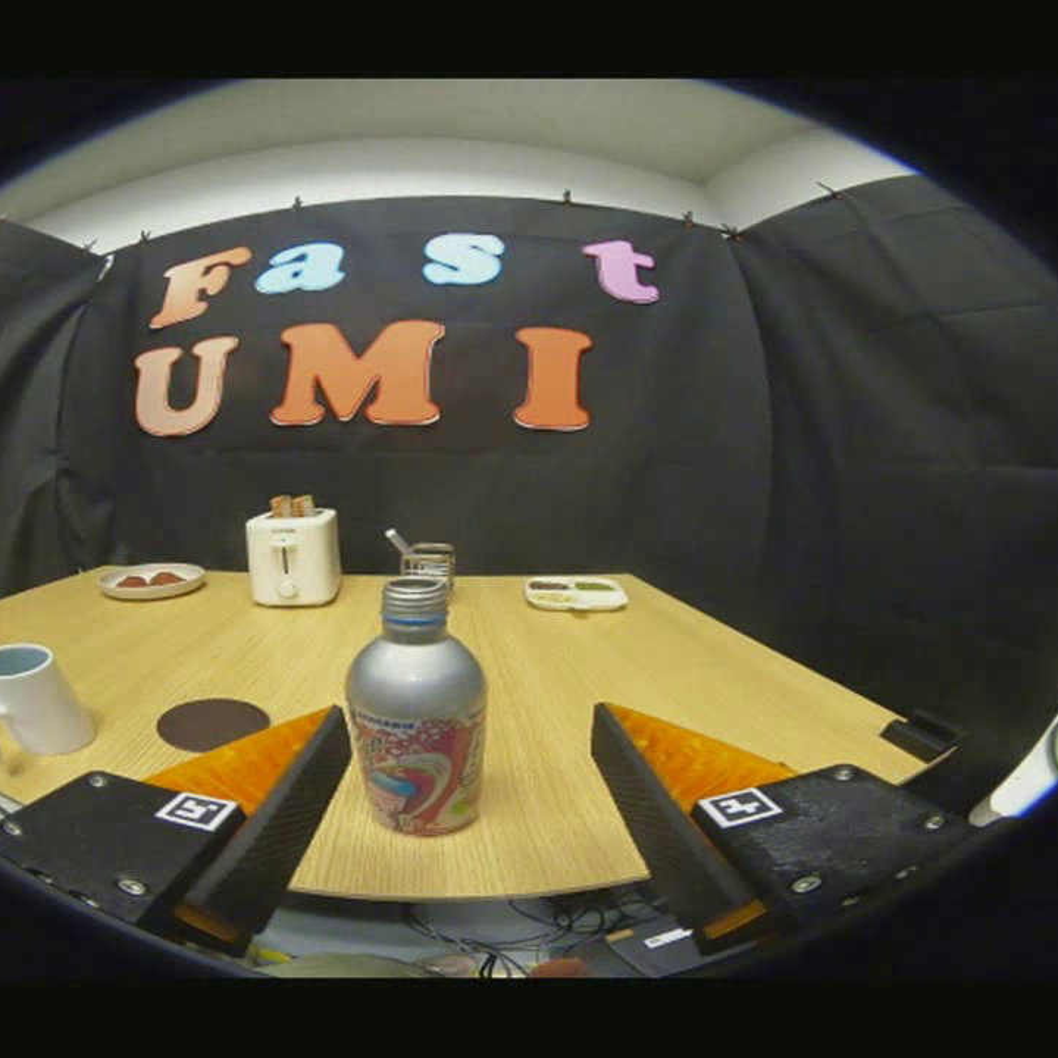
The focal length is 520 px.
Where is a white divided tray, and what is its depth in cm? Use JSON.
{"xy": [576, 592], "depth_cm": 72.3}
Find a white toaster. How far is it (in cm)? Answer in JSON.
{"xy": [293, 554], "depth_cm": 64.1}
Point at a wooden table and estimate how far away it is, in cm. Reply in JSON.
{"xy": [622, 676], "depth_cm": 41.1}
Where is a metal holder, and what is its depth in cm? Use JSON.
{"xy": [429, 562], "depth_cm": 71.1}
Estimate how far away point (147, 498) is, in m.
1.03
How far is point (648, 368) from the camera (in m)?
0.91
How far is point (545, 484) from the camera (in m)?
0.96
